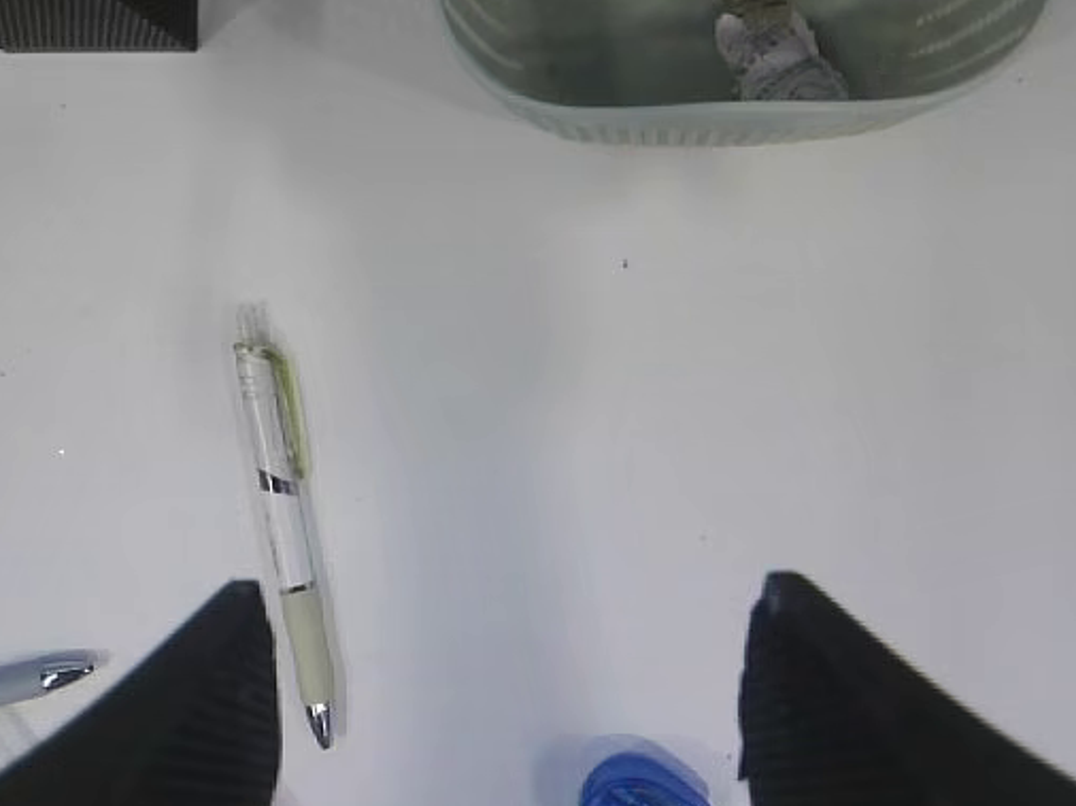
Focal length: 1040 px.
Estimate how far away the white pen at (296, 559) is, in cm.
35.0
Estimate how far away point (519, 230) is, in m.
0.346
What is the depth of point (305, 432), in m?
0.356
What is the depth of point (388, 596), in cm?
35.3
